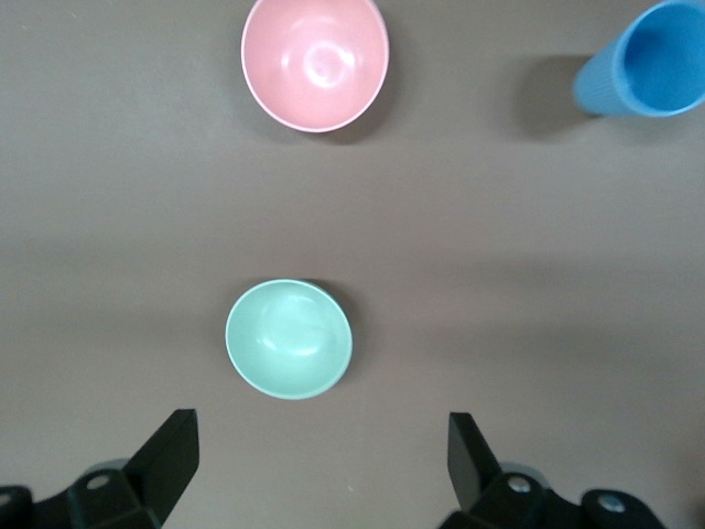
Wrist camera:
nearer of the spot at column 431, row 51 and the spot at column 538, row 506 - the spot at column 538, row 506
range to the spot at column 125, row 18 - 440 millimeters
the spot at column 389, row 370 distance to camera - 509 millimeters
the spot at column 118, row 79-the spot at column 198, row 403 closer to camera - the spot at column 118, row 79
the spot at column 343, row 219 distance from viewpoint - 473 millimeters
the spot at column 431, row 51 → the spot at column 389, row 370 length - 354 millimeters
